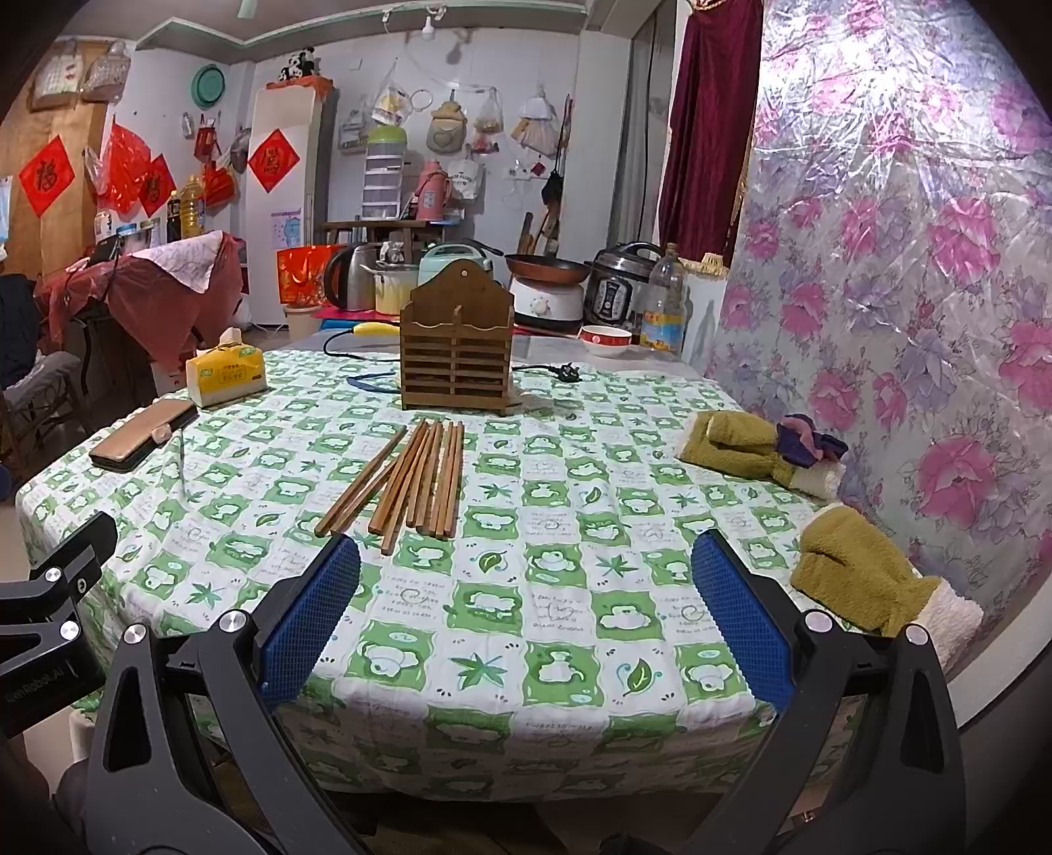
Ignore everything else; how wide is the slatted wooden chopstick holder @ <456, 342>? -> 5.6 inches
How far away from the viewer does the counter @ <559, 631> sit? -> Maybe 8.7 inches.
Which one is closer to the lens, the yellow tissue pack @ <225, 375> or the chopsticks @ <401, 479>, in this image? -> Looks like the chopsticks.
